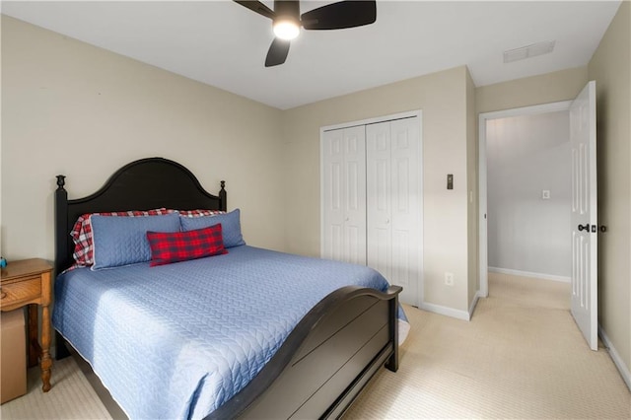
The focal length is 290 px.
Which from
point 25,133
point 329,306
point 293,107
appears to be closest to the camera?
point 329,306

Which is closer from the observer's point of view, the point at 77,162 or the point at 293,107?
the point at 77,162

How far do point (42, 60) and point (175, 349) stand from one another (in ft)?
7.97

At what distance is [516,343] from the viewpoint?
93.5 inches

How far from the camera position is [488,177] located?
4.56m

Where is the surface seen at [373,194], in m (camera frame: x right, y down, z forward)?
(0.68, -0.18, 3.44)

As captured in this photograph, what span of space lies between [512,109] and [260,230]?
10.7ft

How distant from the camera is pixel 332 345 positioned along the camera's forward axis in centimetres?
143

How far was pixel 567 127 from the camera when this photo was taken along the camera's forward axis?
154 inches

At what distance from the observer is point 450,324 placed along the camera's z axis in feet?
9.03

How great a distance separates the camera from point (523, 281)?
13.2 feet

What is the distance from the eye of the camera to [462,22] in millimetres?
2113

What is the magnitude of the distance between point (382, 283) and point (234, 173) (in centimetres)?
227

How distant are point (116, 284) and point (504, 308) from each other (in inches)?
138

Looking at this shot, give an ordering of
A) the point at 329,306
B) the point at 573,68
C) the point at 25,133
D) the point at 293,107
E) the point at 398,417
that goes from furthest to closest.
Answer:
the point at 293,107 > the point at 573,68 > the point at 25,133 > the point at 398,417 > the point at 329,306

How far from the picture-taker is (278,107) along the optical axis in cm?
413

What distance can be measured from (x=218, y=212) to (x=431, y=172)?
2254mm

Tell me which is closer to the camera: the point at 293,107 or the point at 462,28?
the point at 462,28

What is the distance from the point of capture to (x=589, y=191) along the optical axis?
2273mm

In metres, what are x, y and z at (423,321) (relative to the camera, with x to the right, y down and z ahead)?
(1.04, 1.08, 2.82)

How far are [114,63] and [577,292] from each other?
14.9 ft

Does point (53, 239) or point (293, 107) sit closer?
point (53, 239)

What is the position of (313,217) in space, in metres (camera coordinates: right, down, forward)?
(-0.03, 0.10, 4.01)
